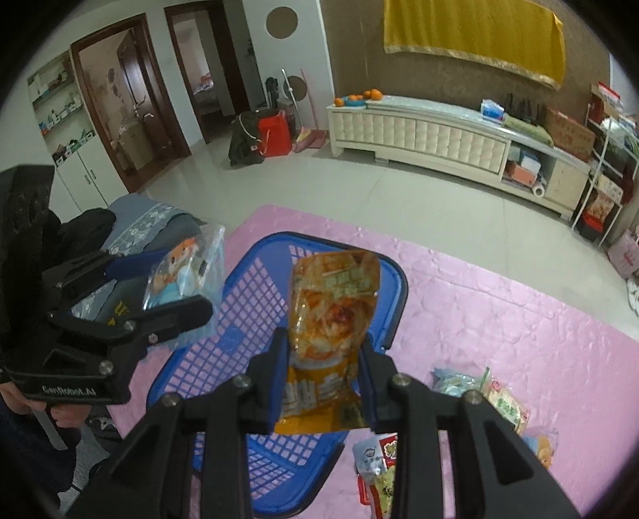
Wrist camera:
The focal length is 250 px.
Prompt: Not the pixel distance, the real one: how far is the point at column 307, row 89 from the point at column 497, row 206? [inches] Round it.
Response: 61 inches

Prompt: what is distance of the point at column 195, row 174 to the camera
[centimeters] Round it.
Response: 181 centimeters

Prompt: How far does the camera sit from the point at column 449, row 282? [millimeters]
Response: 337 millimeters

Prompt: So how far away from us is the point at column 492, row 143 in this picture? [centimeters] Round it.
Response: 93 centimeters

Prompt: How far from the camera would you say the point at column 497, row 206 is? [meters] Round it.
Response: 1.04 meters

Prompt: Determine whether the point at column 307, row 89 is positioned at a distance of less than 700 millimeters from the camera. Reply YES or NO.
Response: NO

